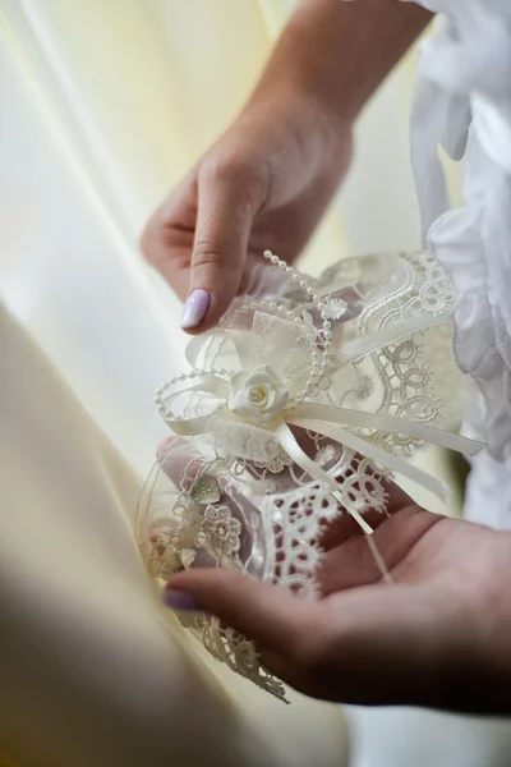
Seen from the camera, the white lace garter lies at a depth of 414 millimetres.
